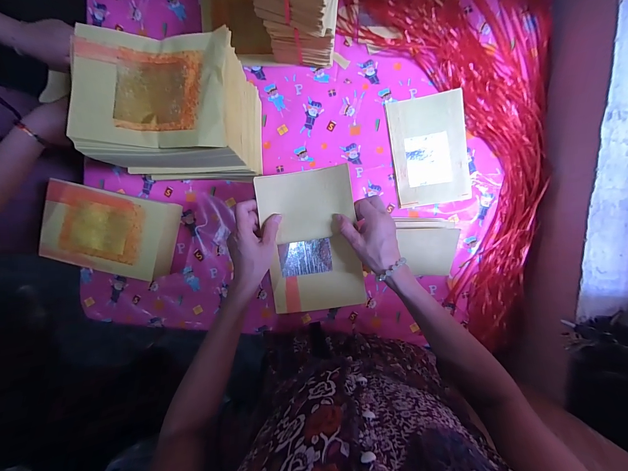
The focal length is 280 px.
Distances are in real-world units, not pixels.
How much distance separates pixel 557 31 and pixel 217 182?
2.581 ft

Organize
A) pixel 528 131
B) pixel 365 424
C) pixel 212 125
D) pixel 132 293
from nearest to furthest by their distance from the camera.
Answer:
1. pixel 365 424
2. pixel 212 125
3. pixel 528 131
4. pixel 132 293

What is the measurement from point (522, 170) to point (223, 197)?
0.647 metres

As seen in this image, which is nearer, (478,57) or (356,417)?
(356,417)

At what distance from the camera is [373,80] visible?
611mm

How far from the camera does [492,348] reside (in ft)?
1.955

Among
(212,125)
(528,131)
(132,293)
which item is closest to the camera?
(212,125)

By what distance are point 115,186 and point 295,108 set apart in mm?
434

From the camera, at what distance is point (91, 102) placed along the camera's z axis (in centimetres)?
39.7

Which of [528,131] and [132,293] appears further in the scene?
[132,293]

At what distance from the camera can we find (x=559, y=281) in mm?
535

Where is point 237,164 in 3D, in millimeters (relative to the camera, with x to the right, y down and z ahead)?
(-138, -128, 503)

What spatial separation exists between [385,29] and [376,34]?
0.083ft

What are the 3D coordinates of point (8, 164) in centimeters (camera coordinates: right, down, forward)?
(-49.0, -11.3, 44.9)

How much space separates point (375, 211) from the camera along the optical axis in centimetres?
41.2

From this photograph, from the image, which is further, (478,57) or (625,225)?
(478,57)

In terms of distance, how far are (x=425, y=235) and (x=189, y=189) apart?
1.672 feet

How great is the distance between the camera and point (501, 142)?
59.7 centimetres

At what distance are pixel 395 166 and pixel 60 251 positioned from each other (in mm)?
705

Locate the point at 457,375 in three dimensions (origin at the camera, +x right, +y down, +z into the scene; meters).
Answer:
(0.193, 0.189, 0.378)

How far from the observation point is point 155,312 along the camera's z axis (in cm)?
64.1

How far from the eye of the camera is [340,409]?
11.12 inches

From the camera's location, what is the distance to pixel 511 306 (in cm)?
60.0
